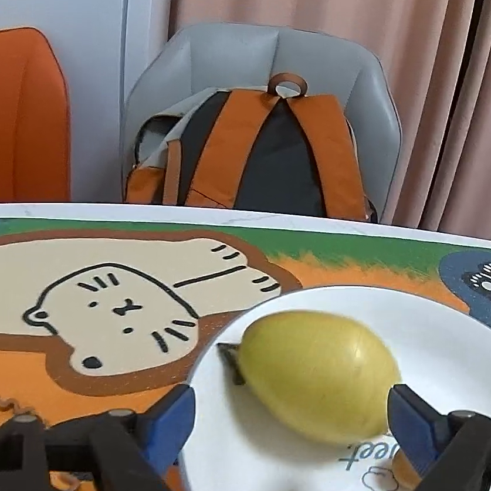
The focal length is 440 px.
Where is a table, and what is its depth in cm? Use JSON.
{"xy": [240, 218], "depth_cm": 40.4}
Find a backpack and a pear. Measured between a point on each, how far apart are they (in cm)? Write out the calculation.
Backpack: pixel (263, 156), depth ≈ 61.8 cm
Pear: pixel (317, 375), depth ≈ 18.7 cm
Gap in the image plane ≈ 23.7 cm
Depth gap = 61.8 - 18.7 = 43.1 cm
Distance = √(gap in the image plane² + depth gap²) = √(23.7² + 43.1²) = 49.2 cm
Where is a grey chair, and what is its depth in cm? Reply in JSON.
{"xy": [357, 66], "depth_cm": 69.0}
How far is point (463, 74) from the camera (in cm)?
133.3
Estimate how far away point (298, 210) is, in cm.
60.9
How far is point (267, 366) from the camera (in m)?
0.197
